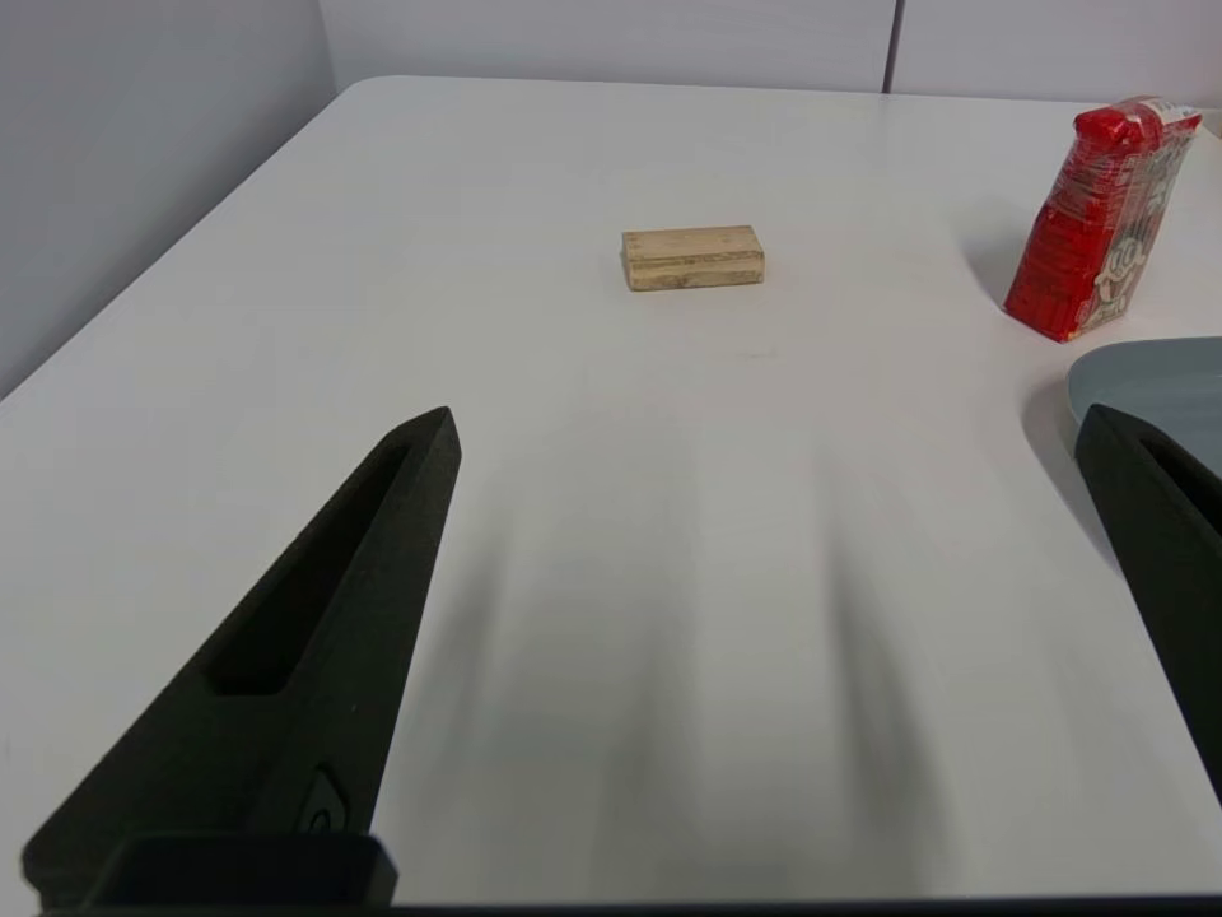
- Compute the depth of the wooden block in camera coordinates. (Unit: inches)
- roughly 14.3 inches
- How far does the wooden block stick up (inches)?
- roughly 0.6 inches
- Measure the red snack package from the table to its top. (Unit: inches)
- roughly 3.4 inches
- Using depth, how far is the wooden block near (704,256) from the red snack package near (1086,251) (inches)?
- roughly 6.2 inches
